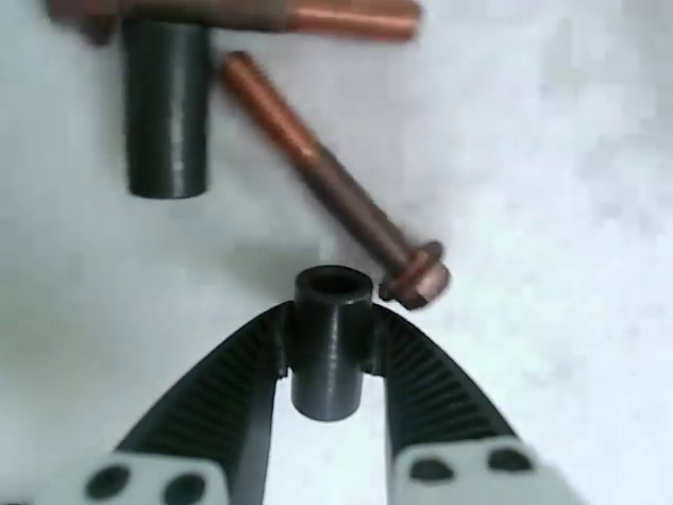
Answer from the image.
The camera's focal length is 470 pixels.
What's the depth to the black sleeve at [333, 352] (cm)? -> I'd say 11.6 centimetres.
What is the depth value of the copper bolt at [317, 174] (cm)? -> Roughly 11.2 centimetres from the viewpoint.
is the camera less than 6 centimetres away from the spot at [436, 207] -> No.
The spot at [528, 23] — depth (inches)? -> Depth: 4.5 inches.
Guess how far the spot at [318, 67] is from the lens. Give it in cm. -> I'd say 11.3 centimetres.
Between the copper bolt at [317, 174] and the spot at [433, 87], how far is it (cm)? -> Straight line: 3.6 centimetres.
